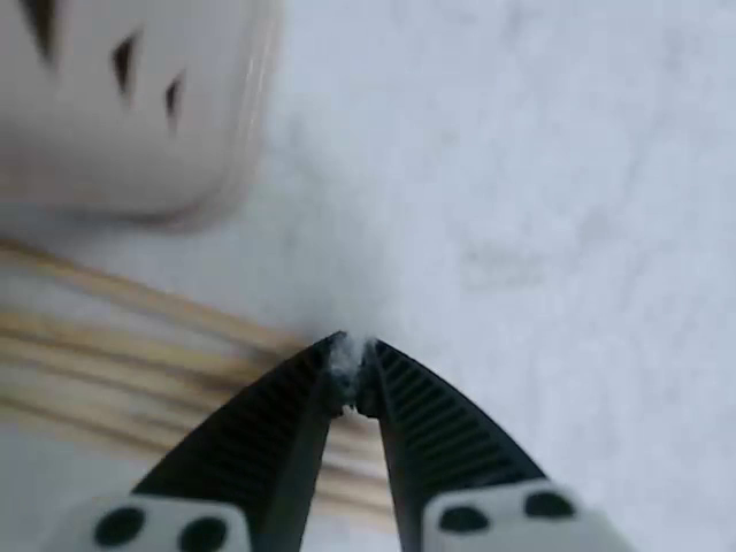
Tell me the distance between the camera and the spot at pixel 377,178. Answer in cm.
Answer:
17.0
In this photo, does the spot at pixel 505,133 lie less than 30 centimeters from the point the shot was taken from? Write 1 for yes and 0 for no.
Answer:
1
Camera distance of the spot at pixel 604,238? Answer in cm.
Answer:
17.4
